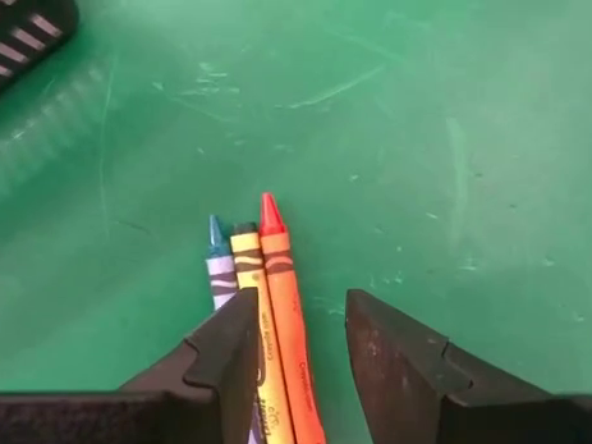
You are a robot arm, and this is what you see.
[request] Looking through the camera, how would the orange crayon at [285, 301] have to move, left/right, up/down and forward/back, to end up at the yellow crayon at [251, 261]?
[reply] Left by 1.0 centimetres / up by 1.2 centimetres / back by 0.0 centimetres.
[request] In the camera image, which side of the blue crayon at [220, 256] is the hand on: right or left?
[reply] Right.
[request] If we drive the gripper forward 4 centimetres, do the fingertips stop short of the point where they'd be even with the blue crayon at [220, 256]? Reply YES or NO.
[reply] NO.
